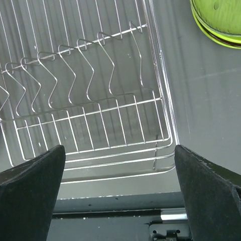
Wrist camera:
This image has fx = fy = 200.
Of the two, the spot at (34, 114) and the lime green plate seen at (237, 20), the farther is the spot at (34, 114).
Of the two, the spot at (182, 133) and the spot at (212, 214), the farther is the spot at (182, 133).
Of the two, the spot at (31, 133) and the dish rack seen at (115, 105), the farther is the spot at (31, 133).
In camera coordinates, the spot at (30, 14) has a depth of 36.3 cm.
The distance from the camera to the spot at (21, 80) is 38.6 cm.
